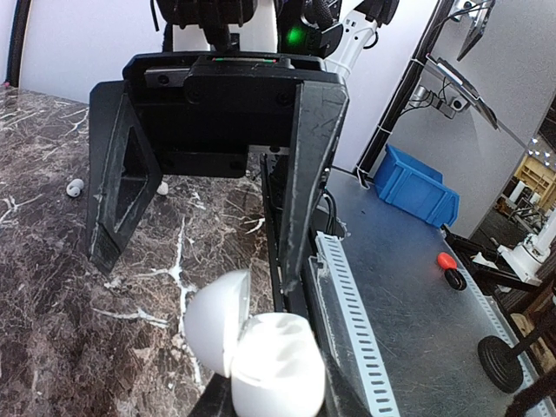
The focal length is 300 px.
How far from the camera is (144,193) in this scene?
0.467 ft

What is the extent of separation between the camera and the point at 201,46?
0.129 metres

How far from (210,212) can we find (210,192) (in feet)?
0.175

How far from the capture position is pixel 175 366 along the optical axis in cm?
21.6

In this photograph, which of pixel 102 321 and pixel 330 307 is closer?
pixel 102 321

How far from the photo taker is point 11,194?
0.275 m

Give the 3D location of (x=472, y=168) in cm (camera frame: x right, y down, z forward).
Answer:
(83.2, -17.2, 103.2)

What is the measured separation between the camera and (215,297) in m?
0.075

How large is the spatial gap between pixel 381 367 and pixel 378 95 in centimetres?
64.0

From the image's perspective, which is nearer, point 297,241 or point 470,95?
point 297,241

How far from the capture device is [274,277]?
35.5 centimetres

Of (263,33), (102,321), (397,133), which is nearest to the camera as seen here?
(263,33)

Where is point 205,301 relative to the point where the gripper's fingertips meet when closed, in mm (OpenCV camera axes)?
(-20, -30, -18)

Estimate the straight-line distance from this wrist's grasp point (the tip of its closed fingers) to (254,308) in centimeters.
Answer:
21.7

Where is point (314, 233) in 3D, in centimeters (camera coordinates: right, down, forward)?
(6.9, 3.8, 47.6)

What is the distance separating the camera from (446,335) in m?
0.366

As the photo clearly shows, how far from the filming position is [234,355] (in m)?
0.068

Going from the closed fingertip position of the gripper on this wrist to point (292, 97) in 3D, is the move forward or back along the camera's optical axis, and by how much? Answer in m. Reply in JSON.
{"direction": "forward", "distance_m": 0.029}

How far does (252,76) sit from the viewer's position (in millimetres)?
115

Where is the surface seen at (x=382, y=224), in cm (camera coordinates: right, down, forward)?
(23.5, 3.1, 59.8)

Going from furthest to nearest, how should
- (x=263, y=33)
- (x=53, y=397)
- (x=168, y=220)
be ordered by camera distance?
1. (x=168, y=220)
2. (x=53, y=397)
3. (x=263, y=33)

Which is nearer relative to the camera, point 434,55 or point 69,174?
point 69,174

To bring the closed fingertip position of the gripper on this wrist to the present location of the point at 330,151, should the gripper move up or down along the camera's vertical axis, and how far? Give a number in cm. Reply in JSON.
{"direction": "up", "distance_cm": 7.6}

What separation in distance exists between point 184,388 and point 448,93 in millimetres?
959

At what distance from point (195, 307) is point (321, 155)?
6.6 cm

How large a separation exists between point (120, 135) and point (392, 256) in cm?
49.5

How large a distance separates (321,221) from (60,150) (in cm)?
46.0
